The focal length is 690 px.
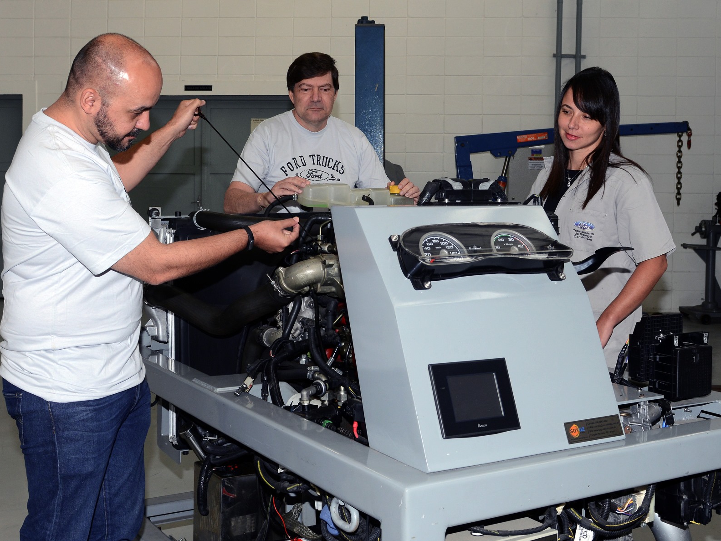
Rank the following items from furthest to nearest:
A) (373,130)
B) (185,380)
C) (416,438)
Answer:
(373,130), (185,380), (416,438)

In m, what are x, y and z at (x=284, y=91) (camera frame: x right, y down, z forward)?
(-0.77, -1.81, 6.94)

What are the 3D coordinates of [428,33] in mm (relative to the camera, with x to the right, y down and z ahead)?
(691, -2410, 7005)

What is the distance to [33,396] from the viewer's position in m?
1.44

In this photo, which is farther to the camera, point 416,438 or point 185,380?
point 185,380

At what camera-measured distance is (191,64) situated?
705 cm

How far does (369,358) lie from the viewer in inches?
47.2

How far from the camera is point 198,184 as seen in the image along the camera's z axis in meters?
7.20

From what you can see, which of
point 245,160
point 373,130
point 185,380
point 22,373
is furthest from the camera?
point 373,130

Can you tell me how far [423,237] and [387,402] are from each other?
284mm

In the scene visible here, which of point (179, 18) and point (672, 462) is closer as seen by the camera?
point (672, 462)

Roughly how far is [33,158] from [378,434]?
86 cm

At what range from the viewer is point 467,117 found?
706 centimetres

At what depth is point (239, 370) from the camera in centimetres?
199

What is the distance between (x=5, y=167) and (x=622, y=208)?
24.3 feet

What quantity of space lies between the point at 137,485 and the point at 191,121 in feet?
3.18

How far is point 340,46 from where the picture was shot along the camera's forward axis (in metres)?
6.97

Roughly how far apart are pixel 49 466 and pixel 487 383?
3.13 feet

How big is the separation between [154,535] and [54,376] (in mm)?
1026

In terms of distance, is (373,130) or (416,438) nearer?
(416,438)

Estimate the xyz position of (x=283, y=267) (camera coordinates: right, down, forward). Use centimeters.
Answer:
(-18, -1, 157)

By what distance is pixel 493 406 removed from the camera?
3.73ft

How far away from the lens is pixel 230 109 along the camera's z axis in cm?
716
